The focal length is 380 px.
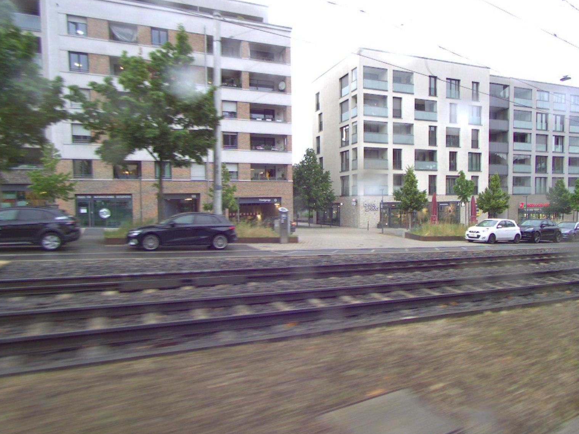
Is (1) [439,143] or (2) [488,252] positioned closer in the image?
(2) [488,252]

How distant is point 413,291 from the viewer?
7109 mm

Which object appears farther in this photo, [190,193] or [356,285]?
[190,193]

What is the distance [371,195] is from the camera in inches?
1673

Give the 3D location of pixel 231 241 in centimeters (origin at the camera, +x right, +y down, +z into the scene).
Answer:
(-239, 97, 1559)

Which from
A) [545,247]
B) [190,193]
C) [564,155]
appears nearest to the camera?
[545,247]

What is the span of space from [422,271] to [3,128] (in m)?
18.1

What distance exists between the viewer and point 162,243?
14.6 meters

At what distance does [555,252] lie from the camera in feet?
52.7

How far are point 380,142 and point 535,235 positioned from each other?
20.9m

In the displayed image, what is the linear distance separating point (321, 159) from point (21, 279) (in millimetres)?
44960

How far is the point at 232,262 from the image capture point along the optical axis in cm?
1039

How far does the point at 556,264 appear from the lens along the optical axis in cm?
1141

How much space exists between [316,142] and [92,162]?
29.4 meters

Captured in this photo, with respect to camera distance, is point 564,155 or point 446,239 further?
point 564,155

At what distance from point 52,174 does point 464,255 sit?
26.4 meters

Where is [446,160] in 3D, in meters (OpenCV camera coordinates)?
(19.49, -6.71, 46.28)

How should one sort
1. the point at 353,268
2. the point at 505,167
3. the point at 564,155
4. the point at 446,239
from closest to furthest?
the point at 353,268 → the point at 446,239 → the point at 505,167 → the point at 564,155

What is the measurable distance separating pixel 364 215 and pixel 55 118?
32.3 metres

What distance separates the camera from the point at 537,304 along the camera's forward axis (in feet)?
17.8

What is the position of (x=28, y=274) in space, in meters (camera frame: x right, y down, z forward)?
(-5.66, 1.20, 8.29)

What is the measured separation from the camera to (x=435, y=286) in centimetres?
773

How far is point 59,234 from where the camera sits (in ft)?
44.9
